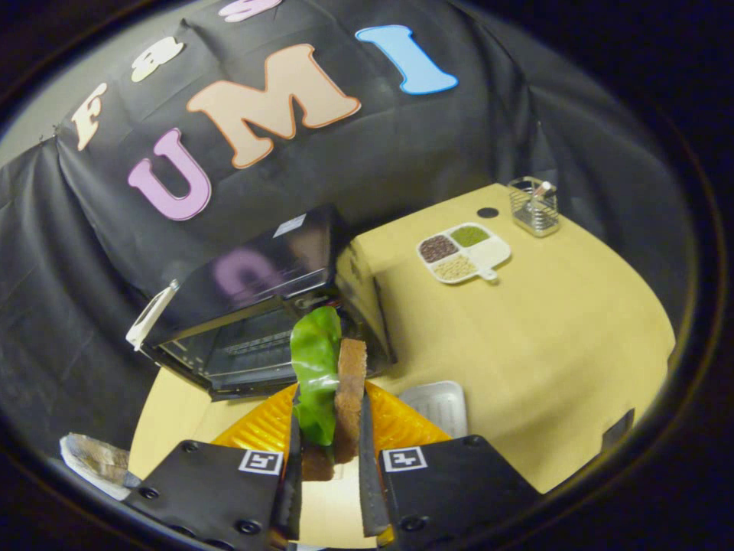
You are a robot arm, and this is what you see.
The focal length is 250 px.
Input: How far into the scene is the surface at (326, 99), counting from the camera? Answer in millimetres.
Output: Approx. 453 millimetres
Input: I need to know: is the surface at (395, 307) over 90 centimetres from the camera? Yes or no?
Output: No
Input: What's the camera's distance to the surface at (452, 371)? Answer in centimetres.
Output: Approx. 28.5 centimetres
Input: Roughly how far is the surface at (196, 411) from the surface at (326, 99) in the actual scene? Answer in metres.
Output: Approx. 0.839 metres
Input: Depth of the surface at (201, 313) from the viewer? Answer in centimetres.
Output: Approx. 23.8 centimetres
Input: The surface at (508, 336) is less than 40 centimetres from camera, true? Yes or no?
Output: Yes
